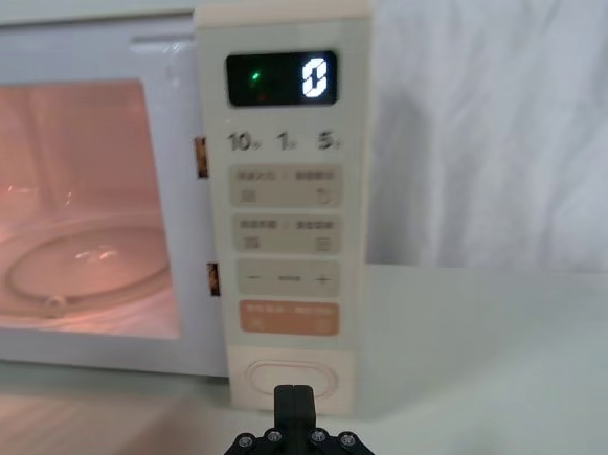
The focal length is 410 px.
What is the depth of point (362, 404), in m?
0.298
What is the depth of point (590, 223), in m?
0.524
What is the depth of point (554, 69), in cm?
46.4
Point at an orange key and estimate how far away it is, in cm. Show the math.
Pixel: (291, 317)
Edge pixels: (240, 316), (339, 320)
Apparent size = sqrt((339 - 240)^2 + (320 - 316)^2) = 99 px
True size ≈ 5.8 cm
Distance = focal length * true size / apparent size = 410 * 5.8 / 99 = 24.0 cm
